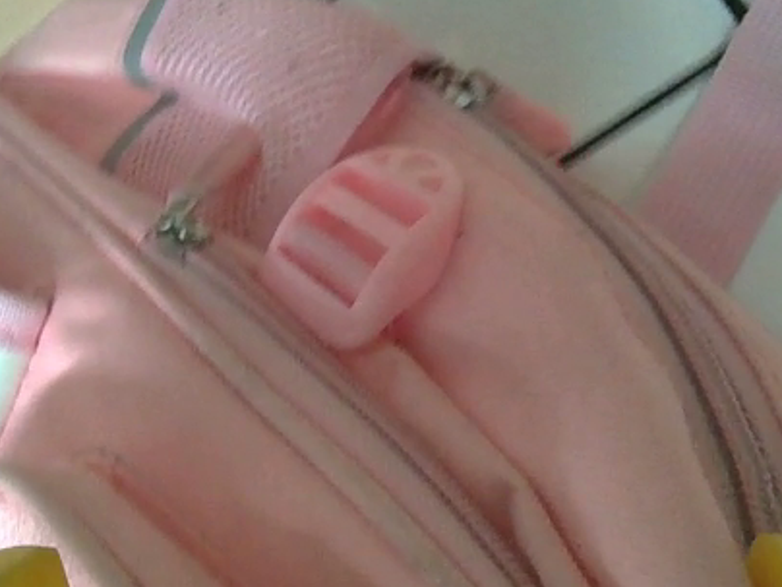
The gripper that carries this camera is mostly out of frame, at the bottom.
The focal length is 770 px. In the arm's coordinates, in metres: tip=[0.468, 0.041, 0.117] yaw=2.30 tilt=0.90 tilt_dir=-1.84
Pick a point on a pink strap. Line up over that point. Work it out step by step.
Pink strap: at (773, 61)
Going straight down, the gripper lands at: (471, 571)
Offset right in the image ≈ 0.040 m
Offset up in the image ≈ 0.106 m
Image right, in the arm's axes = (cos(yaw), sin(yaw)) = (cos(2.30), sin(2.30)) = (-0.666, 0.746)
Image up, in the arm's axes = (-sin(yaw), cos(yaw)) = (-0.746, -0.666)
Move = offset right × image right + offset up × image up = 0.040 × (-0.666, 0.746) + 0.106 × (-0.746, -0.666) = (-0.106, -0.041) m
Target = tip + move = (0.468, 0.041) + (-0.106, -0.041) = (0.362, 0.000) m
Length of the move = √((-0.106)² + (-0.041)²) = 0.114 m
Lined up before the move (within 0.02 m)? 0.114 ≥ 0.02, so no
